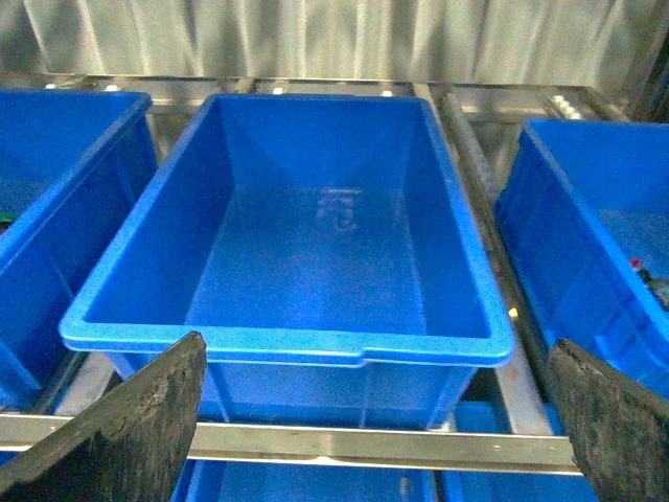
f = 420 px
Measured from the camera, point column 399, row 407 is 38.6 cm away.
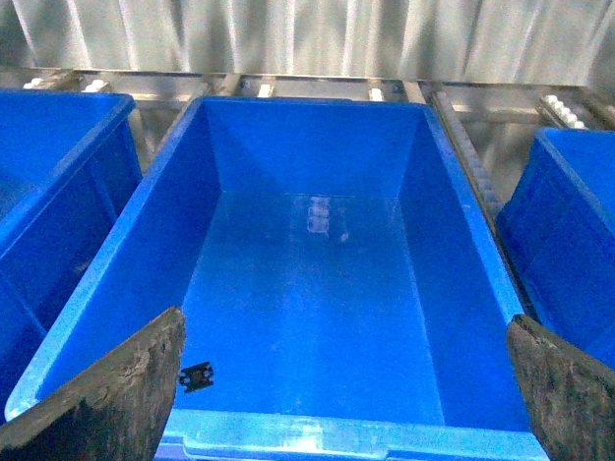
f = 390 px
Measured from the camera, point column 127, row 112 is 54.8 cm away.
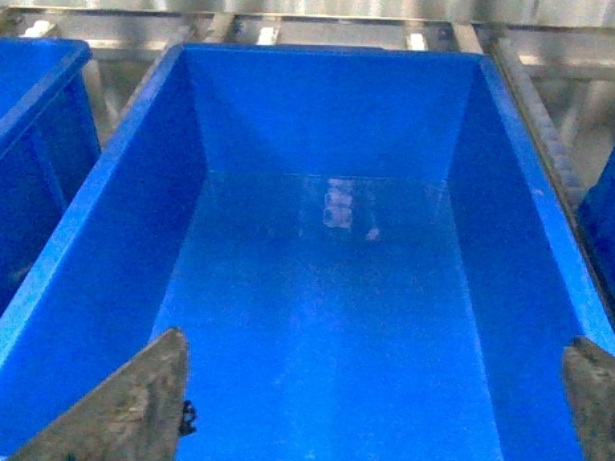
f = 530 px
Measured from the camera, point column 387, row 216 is 64.4 cm away.
